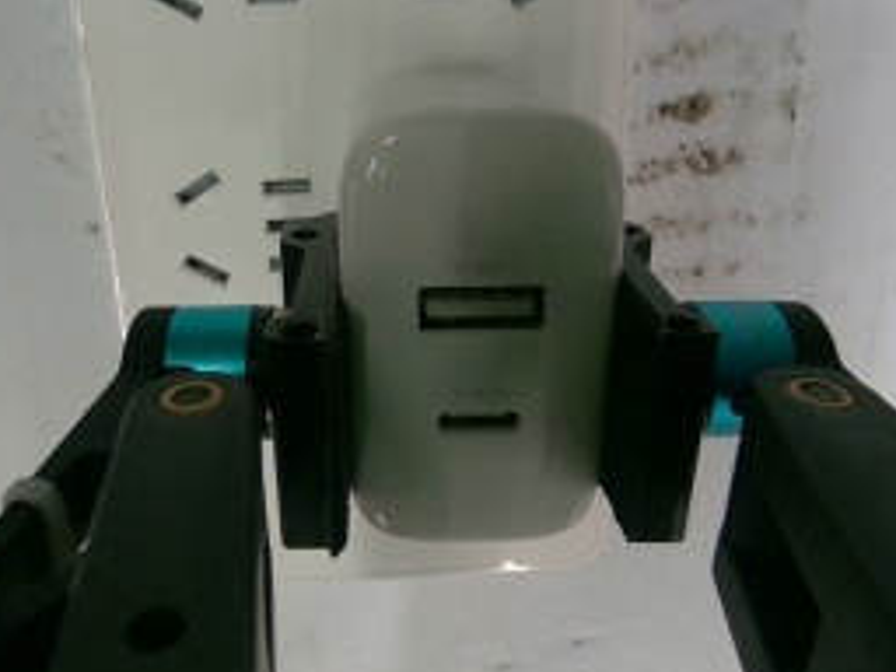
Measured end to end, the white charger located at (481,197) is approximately 0.068 m.
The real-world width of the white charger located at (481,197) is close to 0.032 m.
